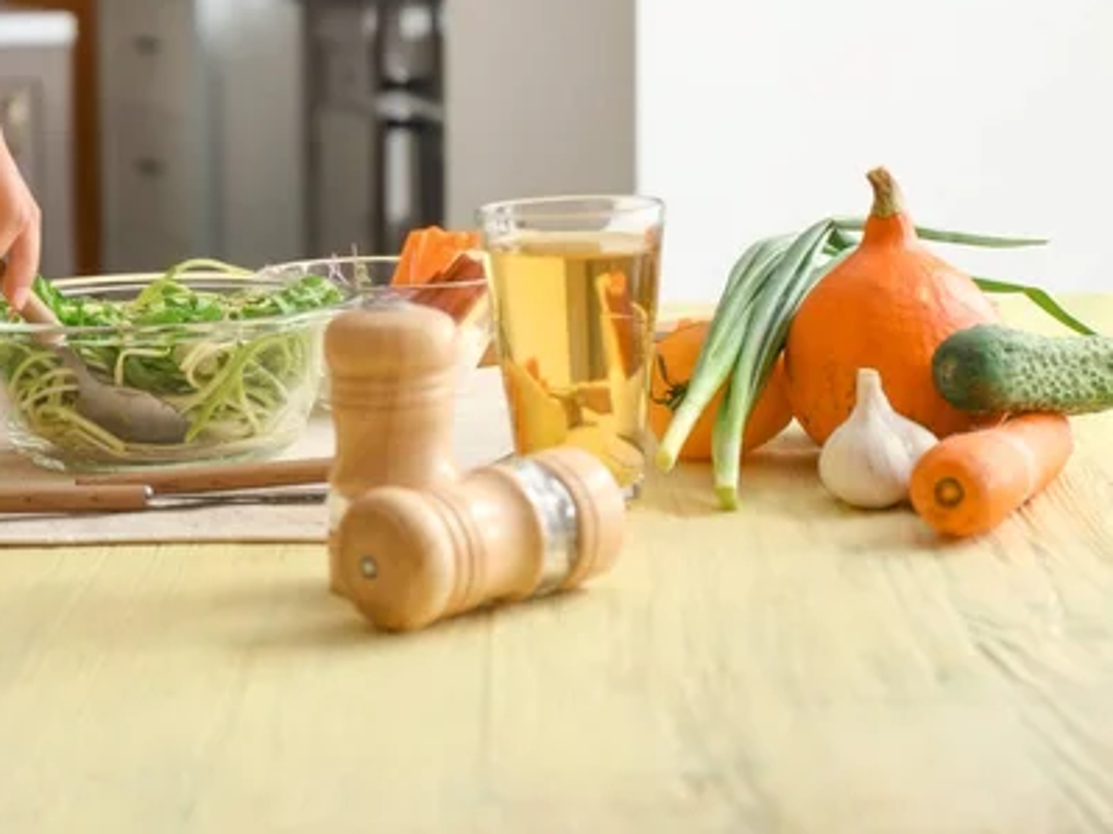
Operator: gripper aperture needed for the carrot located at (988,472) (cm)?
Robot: Just about 4.4 centimeters.
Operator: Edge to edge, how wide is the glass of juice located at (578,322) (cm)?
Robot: 7.9 centimeters wide.
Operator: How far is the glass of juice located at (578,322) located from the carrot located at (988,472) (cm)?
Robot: I'd say 21.8 centimeters.
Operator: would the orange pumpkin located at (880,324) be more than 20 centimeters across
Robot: No.
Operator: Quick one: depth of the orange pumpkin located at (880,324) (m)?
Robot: Its depth is about 2.004 meters.
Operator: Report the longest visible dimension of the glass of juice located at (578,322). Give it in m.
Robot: Somewhere around 0.156 meters.
